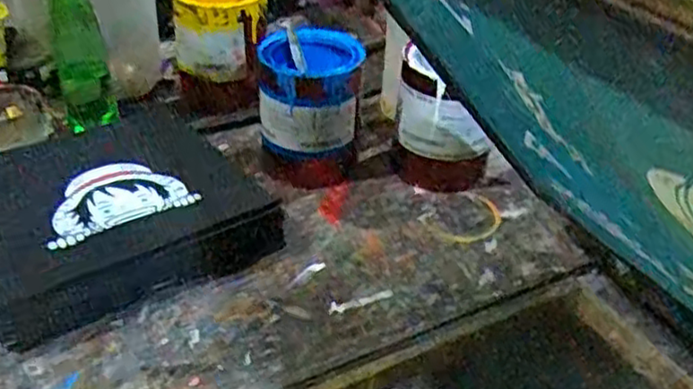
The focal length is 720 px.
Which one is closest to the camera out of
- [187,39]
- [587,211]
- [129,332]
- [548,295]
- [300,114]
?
[587,211]

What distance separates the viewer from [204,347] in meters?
0.60

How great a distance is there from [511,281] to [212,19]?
469 mm

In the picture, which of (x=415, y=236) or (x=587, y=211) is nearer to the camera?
(x=587, y=211)

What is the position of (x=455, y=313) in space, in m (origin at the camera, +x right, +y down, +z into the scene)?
(0.098, 0.106, 0.640)

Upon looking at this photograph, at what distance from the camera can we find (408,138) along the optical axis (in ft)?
2.48

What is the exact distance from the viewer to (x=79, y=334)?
596 millimetres

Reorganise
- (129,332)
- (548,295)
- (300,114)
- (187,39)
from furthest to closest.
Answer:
(187,39) > (300,114) > (548,295) > (129,332)

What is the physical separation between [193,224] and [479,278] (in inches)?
10.73

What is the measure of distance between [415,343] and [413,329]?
15mm

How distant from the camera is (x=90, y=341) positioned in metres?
0.59

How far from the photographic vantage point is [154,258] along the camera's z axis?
647 millimetres

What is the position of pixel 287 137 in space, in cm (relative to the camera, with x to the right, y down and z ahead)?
(-6.4, -6.2, 77.8)

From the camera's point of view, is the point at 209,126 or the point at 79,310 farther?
the point at 209,126

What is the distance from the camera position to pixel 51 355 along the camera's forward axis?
57.8 cm

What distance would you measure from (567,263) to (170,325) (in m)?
0.38

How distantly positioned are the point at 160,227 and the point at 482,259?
308 mm

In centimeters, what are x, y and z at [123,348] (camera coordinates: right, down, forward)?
(-18.5, 12.8, 59.3)

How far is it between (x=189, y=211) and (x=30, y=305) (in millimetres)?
158

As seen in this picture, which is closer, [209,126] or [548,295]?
[548,295]

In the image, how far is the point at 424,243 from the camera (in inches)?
28.12

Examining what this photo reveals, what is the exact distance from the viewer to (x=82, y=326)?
60.3 centimetres

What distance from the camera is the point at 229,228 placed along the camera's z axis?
26.44 inches
